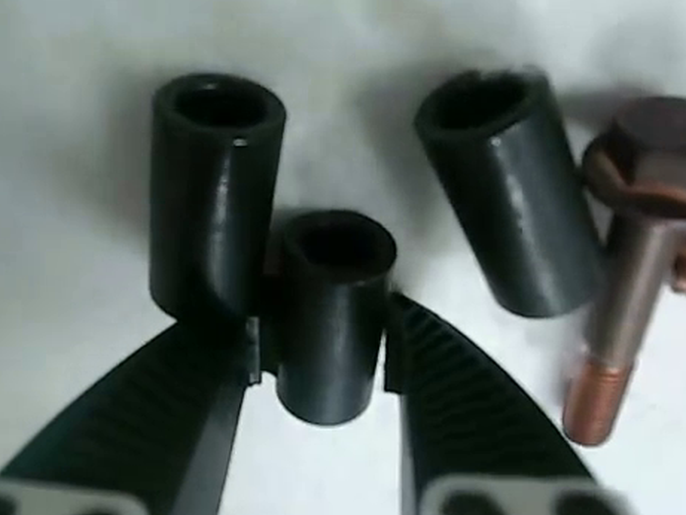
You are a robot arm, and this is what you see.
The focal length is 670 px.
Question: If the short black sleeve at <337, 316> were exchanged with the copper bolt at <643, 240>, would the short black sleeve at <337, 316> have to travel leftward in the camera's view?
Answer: no

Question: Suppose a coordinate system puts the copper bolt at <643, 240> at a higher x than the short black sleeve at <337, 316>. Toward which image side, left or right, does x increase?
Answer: right

